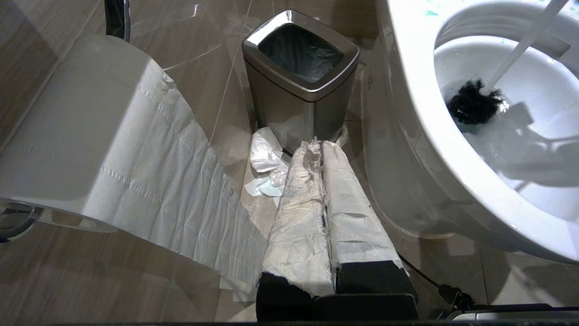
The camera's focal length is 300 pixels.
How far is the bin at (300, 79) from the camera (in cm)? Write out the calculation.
True span ≈ 24.6 cm
Edges: (251, 90), (355, 67)
Apparent span = sqrt((355 - 251)^2 + (90 - 67)^2) = 107 px
Distance from the camera = focal length * true span / apparent span = 300 * 24.6 / 107 = 69.0 cm
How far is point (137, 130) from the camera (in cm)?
16.9
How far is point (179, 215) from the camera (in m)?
0.23
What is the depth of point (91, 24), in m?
0.24
